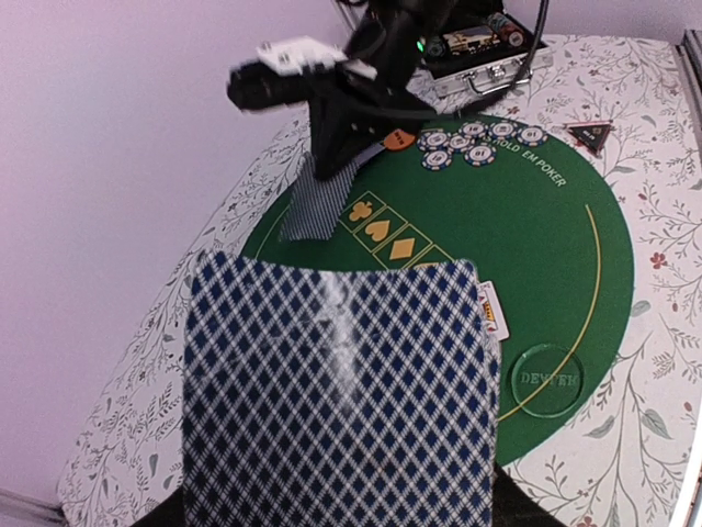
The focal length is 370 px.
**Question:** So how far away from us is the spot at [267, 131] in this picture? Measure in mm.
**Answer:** 691 millimeters.

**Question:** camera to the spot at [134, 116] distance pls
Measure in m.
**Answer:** 0.479 meters.

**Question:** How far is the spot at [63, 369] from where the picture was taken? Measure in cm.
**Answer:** 44.2 centimeters.

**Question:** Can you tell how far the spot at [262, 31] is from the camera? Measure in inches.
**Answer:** 24.5 inches.

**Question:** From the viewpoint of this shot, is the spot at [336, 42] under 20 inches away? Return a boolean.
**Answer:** False

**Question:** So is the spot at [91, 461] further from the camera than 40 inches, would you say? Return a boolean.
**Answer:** False

